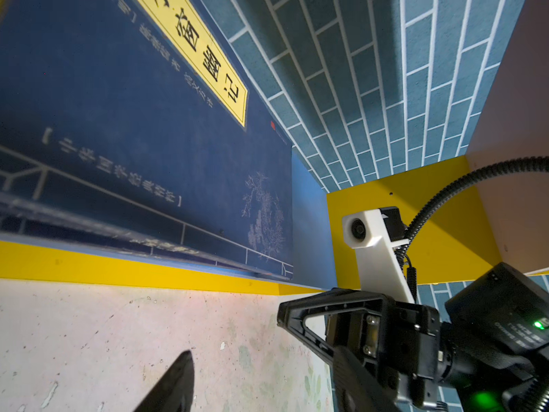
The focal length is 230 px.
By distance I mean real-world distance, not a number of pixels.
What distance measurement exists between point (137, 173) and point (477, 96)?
0.667 meters

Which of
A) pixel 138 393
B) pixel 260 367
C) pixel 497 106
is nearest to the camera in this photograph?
pixel 138 393

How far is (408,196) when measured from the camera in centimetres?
45.0

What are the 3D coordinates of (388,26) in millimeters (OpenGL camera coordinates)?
(175, 256, -389)

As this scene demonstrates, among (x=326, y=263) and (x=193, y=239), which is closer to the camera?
(x=193, y=239)

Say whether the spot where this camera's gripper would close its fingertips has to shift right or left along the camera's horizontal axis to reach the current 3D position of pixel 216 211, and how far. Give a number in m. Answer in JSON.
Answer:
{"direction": "left", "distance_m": 0.026}

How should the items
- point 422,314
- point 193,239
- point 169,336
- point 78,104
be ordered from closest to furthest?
point 78,104
point 193,239
point 422,314
point 169,336

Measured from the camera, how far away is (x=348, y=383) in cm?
7.5

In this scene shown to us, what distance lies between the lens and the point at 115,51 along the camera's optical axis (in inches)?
3.48

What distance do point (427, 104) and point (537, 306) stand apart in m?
0.474

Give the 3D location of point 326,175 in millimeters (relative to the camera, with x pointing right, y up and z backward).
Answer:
(161, 84, -749)

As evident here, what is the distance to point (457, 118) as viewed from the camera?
1.857 ft

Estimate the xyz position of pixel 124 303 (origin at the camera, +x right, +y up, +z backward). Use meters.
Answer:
(-0.162, -0.098, -0.234)

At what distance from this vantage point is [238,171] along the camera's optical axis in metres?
0.150

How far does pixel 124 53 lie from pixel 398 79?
1.651ft

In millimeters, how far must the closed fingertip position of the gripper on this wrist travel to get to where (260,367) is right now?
393

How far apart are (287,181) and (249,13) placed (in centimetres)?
28.5

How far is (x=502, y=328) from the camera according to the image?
16.9cm

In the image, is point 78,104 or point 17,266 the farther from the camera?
point 17,266

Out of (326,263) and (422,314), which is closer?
(422,314)

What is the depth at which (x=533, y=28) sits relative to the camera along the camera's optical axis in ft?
0.749

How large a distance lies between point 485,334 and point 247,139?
224 mm

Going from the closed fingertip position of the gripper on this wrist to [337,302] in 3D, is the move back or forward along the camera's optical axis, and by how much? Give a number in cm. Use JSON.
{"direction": "forward", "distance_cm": 8.1}

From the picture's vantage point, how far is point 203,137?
0.124m

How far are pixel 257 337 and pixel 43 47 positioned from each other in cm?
45.5

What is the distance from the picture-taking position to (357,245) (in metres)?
0.202

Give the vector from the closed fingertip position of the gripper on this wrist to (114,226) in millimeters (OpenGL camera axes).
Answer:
(-49, 52, 14)
